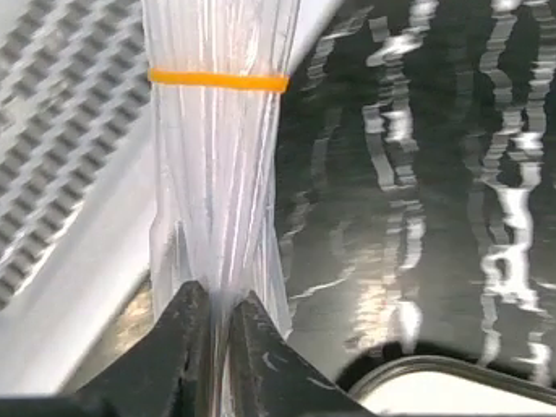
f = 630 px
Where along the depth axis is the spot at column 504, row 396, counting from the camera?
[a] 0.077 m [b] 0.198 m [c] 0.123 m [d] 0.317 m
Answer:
d
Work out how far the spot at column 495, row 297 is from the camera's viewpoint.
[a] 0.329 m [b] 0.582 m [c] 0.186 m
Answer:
a
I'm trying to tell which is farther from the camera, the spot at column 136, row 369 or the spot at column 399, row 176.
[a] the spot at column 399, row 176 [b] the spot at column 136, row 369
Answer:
a
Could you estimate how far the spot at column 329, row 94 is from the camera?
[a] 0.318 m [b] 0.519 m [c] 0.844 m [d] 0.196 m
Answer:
a
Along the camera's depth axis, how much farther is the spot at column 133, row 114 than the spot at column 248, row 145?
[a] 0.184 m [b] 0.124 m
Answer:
a
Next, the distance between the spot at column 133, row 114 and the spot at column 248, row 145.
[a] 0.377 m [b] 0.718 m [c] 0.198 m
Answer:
c
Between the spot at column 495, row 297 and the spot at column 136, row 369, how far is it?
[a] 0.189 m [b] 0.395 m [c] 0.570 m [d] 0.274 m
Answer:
d
